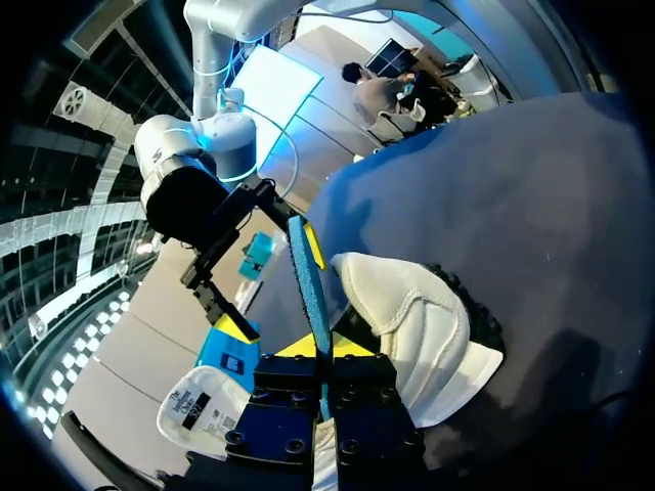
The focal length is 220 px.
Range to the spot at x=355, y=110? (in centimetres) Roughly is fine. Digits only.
177
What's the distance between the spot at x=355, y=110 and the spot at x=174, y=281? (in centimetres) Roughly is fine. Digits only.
275
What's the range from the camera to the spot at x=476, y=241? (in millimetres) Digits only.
168
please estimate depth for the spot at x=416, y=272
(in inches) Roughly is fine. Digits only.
4
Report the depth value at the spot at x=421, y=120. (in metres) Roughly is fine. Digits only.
1.54
